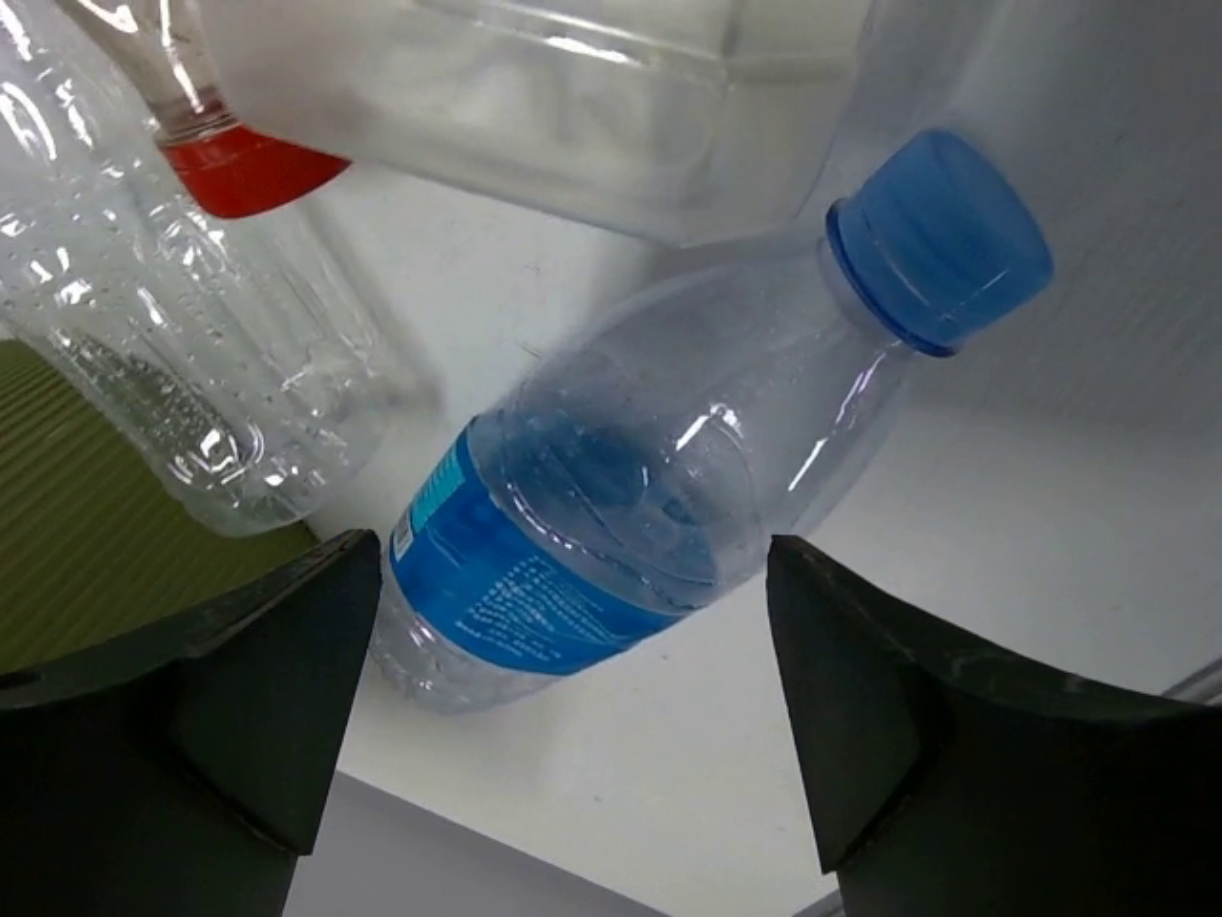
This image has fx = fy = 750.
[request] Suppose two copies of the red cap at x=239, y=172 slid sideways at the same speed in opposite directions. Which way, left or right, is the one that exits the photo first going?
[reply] left
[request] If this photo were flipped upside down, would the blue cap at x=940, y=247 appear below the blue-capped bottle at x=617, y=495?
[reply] yes
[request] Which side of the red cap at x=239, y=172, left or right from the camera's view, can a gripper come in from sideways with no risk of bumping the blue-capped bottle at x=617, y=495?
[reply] left
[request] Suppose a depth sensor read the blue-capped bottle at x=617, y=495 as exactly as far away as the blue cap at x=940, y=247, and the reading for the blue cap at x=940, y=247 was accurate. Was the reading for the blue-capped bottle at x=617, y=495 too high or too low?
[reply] too low
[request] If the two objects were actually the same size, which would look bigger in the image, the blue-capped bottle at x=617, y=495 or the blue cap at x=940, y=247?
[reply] the blue cap
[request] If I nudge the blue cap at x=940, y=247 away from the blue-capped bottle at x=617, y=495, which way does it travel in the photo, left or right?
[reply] right
